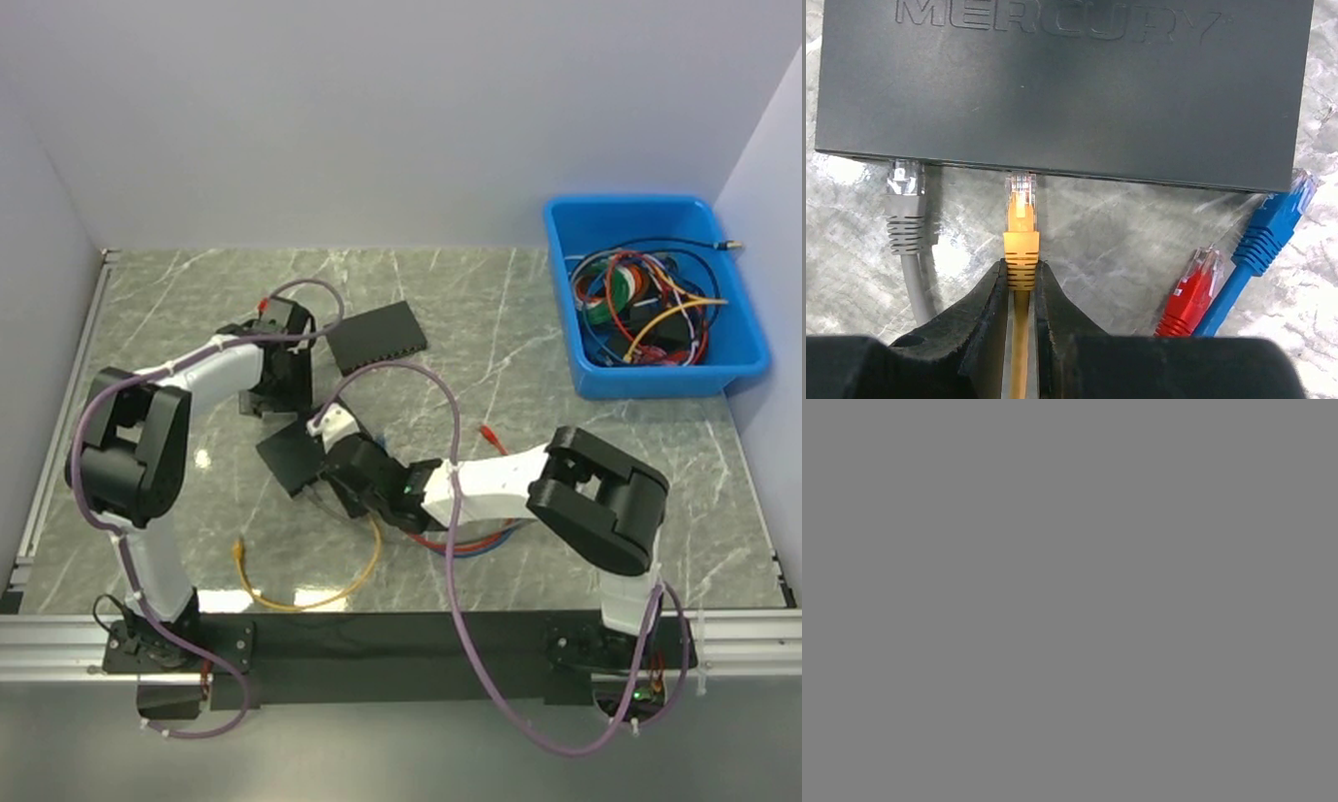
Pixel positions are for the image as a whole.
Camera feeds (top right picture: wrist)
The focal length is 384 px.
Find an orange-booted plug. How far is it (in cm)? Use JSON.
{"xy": [1023, 212], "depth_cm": 14.1}
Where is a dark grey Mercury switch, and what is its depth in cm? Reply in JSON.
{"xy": [1066, 82], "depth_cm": 12.5}
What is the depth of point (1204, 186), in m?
0.128
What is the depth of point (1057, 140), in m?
0.126
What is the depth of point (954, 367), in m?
0.058
